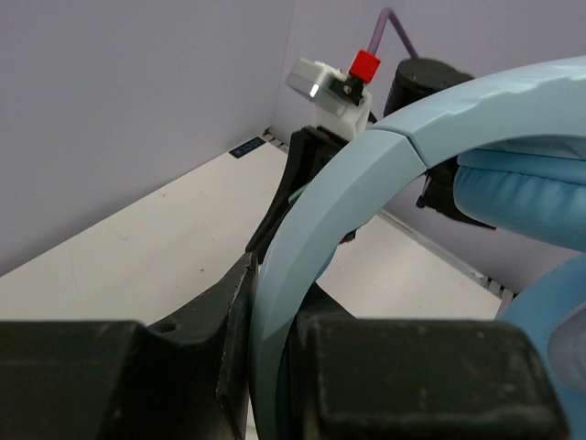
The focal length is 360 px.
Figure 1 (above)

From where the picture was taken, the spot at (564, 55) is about 55.1 cm away.
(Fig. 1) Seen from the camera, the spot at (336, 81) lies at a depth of 26.9 cm.
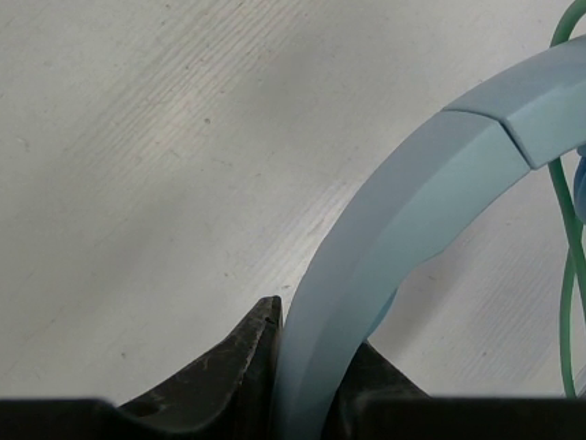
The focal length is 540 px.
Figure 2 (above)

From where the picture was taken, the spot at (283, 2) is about 29.1 cm away.
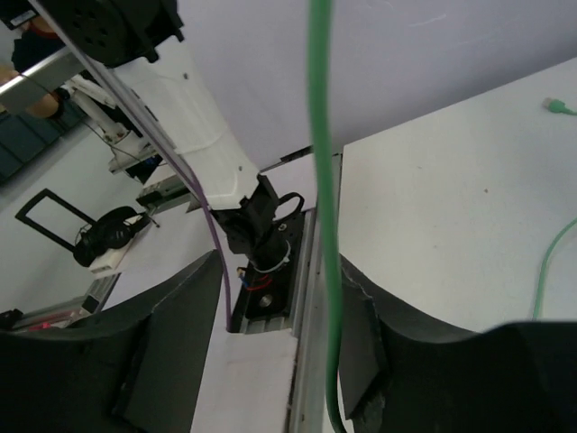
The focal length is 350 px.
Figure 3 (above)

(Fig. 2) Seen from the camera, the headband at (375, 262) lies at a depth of 8.1 cm.
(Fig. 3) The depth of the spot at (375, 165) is 61.6 cm.
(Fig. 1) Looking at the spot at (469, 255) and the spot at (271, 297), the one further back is the spot at (469, 255).
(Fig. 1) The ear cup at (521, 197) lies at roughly 9.6 cm from the camera.
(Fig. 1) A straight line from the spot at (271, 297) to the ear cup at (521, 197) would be 7.2 cm long.
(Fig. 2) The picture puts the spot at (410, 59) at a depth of 30.8 cm.
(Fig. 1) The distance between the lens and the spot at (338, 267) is 72.4 cm.
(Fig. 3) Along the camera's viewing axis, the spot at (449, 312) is 36.0 cm out.
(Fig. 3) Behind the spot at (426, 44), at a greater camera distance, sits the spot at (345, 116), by 11.3 cm.
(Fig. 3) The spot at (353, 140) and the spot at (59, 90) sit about 102.4 cm from each other.
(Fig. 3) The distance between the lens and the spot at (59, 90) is 116.0 cm.
